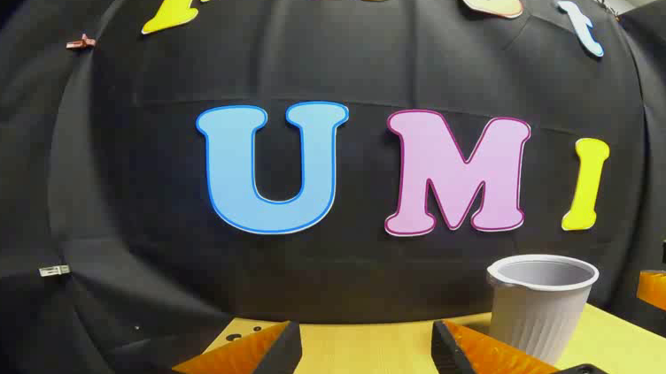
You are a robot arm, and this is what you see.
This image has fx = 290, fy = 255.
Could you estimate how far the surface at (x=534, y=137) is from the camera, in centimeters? 59.7 centimeters.
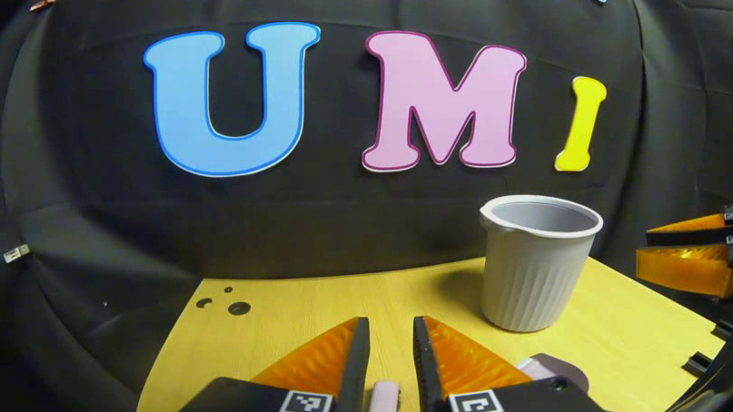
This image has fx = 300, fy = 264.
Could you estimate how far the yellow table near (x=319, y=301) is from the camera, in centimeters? 57.1 centimeters.
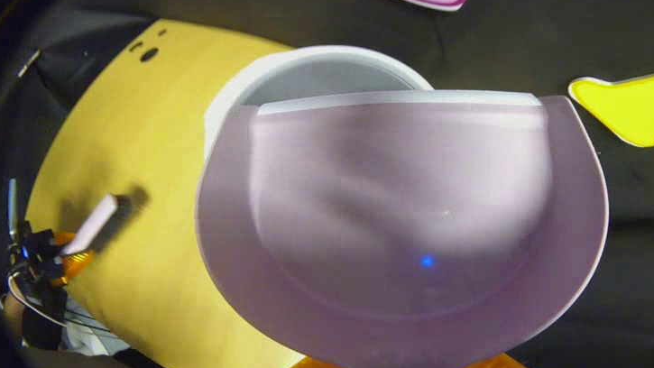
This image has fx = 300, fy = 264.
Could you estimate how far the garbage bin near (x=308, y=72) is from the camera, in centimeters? 29.6 centimeters.
